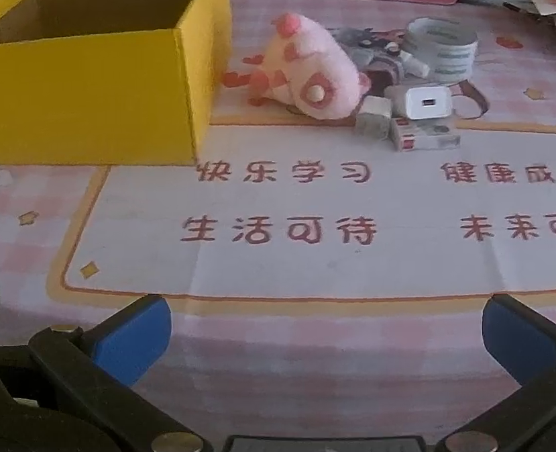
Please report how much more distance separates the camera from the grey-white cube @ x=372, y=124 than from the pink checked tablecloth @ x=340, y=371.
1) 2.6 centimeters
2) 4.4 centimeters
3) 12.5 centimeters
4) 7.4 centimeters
3
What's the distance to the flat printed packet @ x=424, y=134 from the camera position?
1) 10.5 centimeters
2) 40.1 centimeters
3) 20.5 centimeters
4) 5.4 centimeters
2
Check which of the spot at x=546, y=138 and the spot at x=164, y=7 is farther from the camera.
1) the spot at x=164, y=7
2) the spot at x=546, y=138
1
